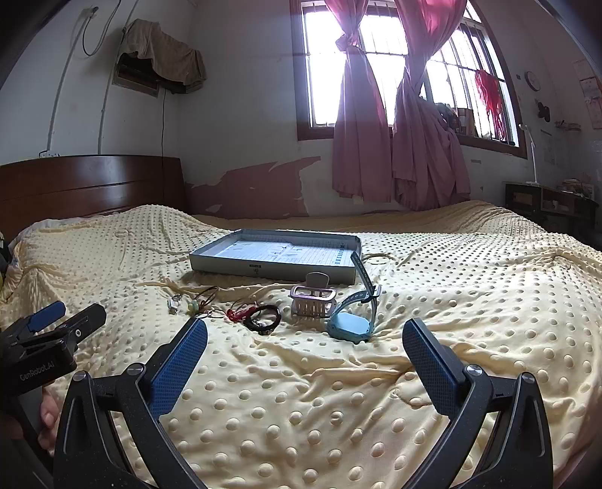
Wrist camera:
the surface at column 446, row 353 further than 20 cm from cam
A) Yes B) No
B
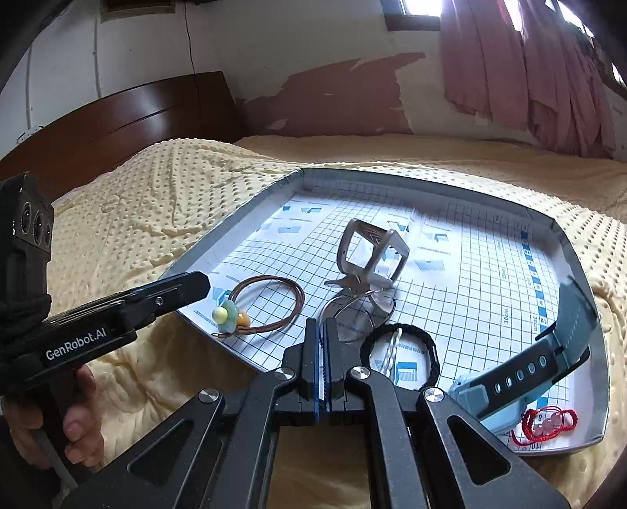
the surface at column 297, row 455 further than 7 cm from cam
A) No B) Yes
B
